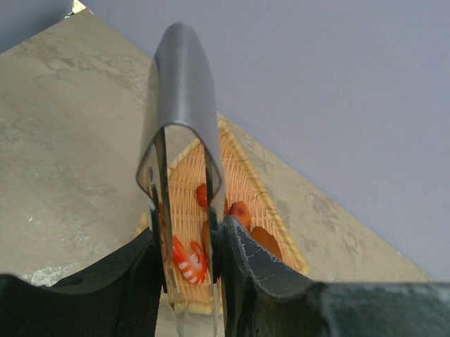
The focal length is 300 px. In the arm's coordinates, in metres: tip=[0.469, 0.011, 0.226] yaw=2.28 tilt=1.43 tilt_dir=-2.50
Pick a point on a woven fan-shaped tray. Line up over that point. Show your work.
Woven fan-shaped tray: pixel (245, 189)
Going straight down, the gripper lands at: (106, 293)
Offset right in the picture ≈ 0.151 m
Offset up in the picture ≈ 0.143 m
Picture right, in the arm's axes = (cos(yaw), sin(yaw)) = (cos(2.28), sin(2.28)) = (-0.651, 0.759)
Picture up, in the arm's axes = (-sin(yaw), cos(yaw)) = (-0.759, -0.651)
Move = offset right × picture right + offset up × picture up = 0.151 × (-0.651, 0.759) + 0.143 × (-0.759, -0.651) = (-0.207, 0.022) m
Goal = tip + move = (0.469, 0.011) + (-0.207, 0.022) = (0.262, 0.033) m
Distance to move = √((-0.207)² + 0.022²) = 0.208 m
Lined up before the move (within 0.02 m)? 0.208 ≥ 0.02, so no
